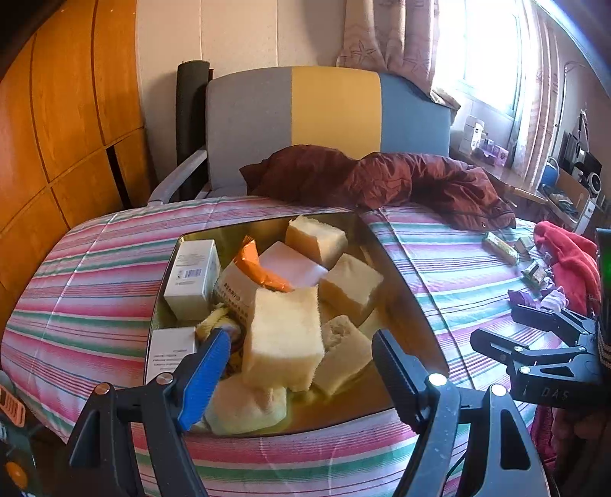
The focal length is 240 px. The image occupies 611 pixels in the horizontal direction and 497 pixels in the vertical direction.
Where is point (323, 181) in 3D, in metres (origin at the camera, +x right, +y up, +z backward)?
(0.042, 0.159, -0.415)

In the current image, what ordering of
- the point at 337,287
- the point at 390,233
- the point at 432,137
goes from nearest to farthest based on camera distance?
the point at 337,287 < the point at 390,233 < the point at 432,137

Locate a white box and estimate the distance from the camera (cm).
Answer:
[192,277], 25.4 cm

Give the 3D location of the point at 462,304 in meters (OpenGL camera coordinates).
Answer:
(0.239, -0.054, -0.285)

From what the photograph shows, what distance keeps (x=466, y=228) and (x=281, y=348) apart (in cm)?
48.8

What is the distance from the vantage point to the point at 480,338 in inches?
5.20

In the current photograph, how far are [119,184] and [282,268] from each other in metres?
1.130

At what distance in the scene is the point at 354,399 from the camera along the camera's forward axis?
20.6 cm

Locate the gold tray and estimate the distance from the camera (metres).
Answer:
[404, 313], 0.240 metres

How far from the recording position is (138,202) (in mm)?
1022

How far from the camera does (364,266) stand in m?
0.274

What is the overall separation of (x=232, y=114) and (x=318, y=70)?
0.408 metres

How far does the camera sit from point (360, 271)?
0.881 feet

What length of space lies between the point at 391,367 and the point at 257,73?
1094 mm

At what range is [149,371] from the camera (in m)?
0.166

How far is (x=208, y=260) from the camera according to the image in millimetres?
276

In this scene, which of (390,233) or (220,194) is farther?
(220,194)

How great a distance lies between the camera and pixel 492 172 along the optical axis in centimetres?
80.6

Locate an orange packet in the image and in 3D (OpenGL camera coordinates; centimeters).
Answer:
(255, 264), at (-4.8, 0.3, -25.0)

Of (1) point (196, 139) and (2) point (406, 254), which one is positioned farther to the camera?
(1) point (196, 139)
